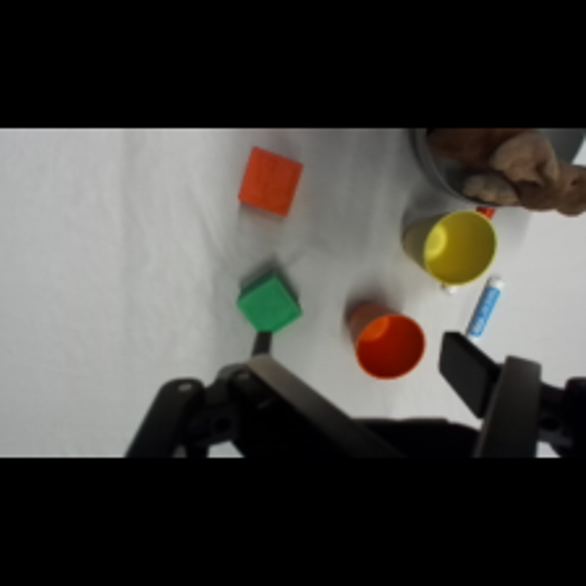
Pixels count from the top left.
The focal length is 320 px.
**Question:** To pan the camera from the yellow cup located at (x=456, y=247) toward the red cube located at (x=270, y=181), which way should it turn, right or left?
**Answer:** left

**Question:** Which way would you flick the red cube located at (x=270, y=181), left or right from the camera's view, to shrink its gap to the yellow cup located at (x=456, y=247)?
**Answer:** right

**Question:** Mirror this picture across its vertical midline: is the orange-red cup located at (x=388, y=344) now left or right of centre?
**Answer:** left

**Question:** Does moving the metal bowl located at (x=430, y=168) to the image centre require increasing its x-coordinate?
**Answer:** no

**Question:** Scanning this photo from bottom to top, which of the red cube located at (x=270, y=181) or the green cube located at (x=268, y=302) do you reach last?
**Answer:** the red cube

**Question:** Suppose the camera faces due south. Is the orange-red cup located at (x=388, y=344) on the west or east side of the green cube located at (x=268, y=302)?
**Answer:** west

